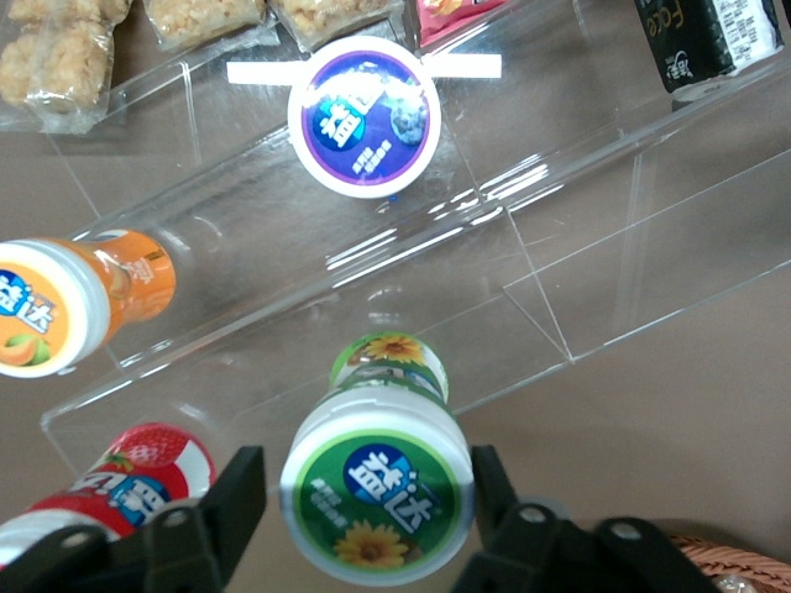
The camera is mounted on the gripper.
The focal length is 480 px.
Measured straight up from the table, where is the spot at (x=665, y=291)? 0.000m
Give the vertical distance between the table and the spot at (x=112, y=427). 0.147m
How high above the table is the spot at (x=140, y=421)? 0.145m
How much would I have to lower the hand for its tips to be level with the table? 0.208m
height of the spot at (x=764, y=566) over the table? 0.055m
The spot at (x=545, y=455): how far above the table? 0.000m
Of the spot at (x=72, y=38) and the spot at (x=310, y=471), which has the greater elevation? the spot at (x=310, y=471)
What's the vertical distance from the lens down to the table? 0.348m
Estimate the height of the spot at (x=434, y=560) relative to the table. 0.233m
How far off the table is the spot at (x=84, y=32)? 0.035m
